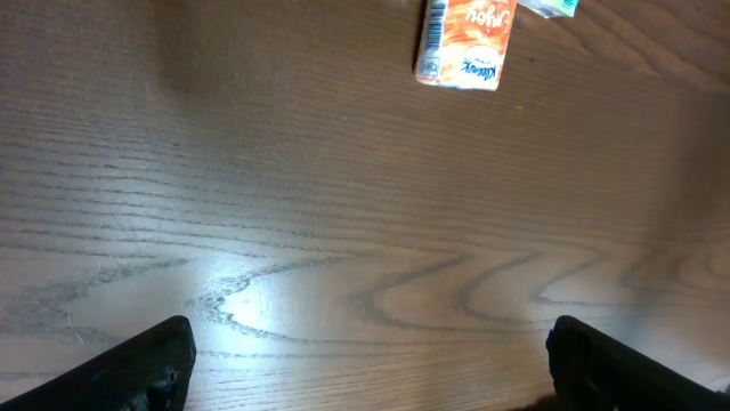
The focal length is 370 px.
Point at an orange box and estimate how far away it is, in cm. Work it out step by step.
Location: (468, 24)
Endpoints: (422, 33), (505, 48)
Size in pixels = sqrt((505 - 422)^2 + (48 - 33)^2) = 84 px
Physical size ≈ 5.3 cm
Depth = focal length * physical size / size in pixels = 370 * 5.3 / 84 = 23.3 cm
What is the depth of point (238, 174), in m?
0.227
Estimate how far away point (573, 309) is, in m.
0.424
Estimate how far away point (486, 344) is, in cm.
38.0
